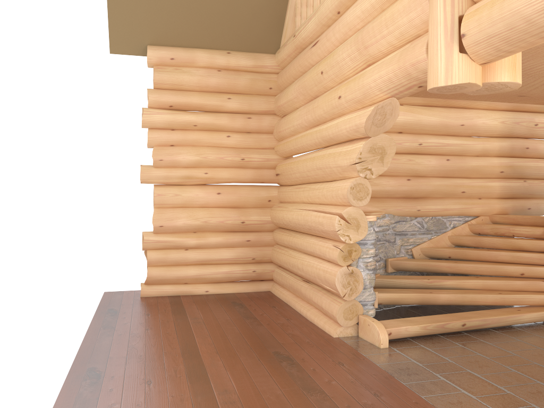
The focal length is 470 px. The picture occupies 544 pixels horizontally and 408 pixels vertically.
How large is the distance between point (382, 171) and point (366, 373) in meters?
2.33

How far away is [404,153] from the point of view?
7.49 m

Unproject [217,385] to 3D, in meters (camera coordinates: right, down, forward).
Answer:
(-0.51, 1.67, 4.35)

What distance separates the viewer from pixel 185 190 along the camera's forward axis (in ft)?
27.6

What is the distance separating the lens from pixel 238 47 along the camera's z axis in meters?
8.52

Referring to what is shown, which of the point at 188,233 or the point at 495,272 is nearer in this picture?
the point at 495,272

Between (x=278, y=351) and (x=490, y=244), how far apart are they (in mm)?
3976

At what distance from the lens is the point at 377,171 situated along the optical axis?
564 cm

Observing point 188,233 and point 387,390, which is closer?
point 387,390

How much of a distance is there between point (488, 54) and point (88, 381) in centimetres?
442

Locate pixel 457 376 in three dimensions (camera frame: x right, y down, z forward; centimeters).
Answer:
(179, 167, 456)

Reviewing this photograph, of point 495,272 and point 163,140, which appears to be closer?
point 495,272

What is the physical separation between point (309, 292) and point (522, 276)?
10.1ft

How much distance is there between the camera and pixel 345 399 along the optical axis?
13.3ft

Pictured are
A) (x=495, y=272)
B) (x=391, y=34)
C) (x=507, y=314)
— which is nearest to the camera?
(x=391, y=34)

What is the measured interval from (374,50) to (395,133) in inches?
104

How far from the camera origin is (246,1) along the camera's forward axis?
26.3 feet

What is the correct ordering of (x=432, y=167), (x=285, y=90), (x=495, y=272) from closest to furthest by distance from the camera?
(x=495, y=272) < (x=432, y=167) < (x=285, y=90)

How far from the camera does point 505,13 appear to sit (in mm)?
3082

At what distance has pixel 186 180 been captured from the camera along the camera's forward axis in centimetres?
841

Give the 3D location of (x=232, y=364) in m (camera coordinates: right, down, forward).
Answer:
(-0.41, 1.67, 4.88)

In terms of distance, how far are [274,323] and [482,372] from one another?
2.74m

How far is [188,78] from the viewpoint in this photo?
8238mm
